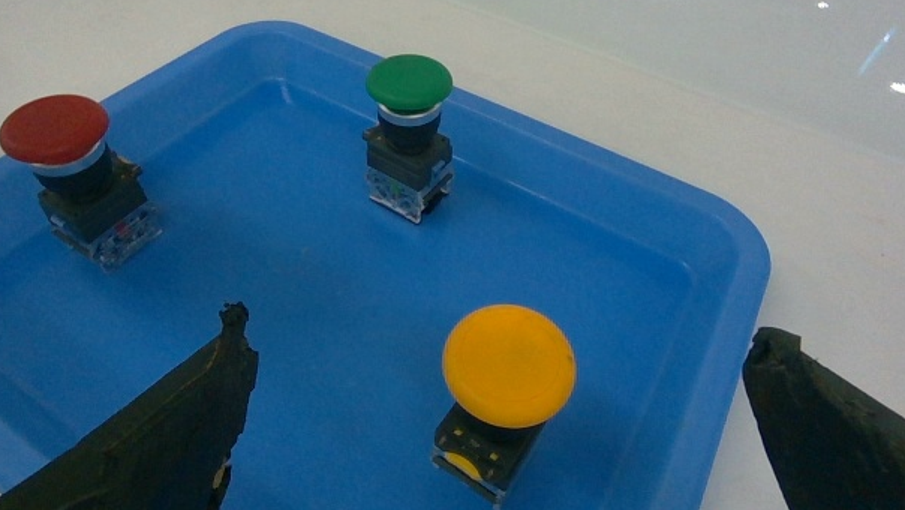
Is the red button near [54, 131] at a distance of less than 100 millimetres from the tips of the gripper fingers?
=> No
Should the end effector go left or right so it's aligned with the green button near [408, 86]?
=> Left
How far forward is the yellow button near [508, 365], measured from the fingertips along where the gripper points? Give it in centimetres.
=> 4.8 centimetres
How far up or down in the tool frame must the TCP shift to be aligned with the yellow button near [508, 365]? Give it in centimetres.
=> Down by 5.1 centimetres
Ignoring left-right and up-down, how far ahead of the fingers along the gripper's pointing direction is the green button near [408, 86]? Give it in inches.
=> 6.8 inches
